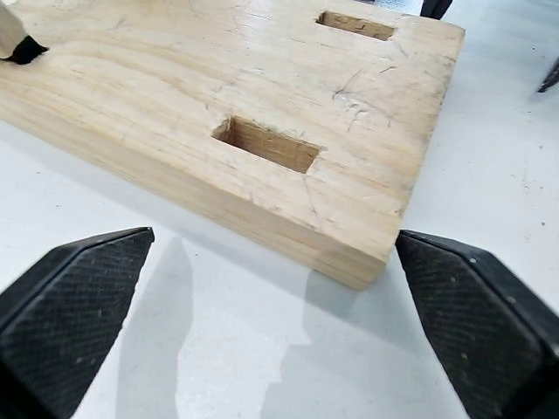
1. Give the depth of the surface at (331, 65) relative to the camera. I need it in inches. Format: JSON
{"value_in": 4.6}
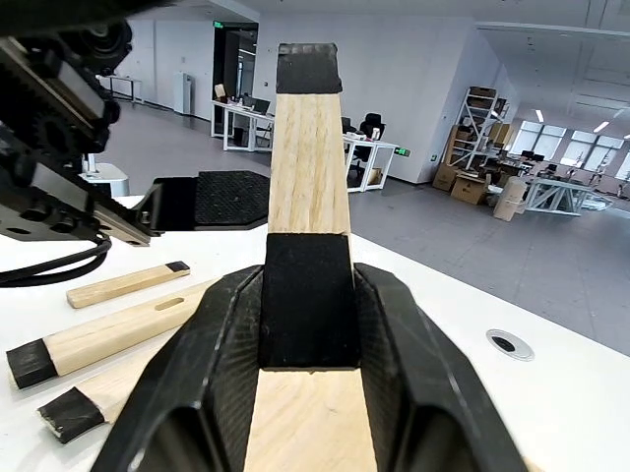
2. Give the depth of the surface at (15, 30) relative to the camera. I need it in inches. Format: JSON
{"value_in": 2.7}
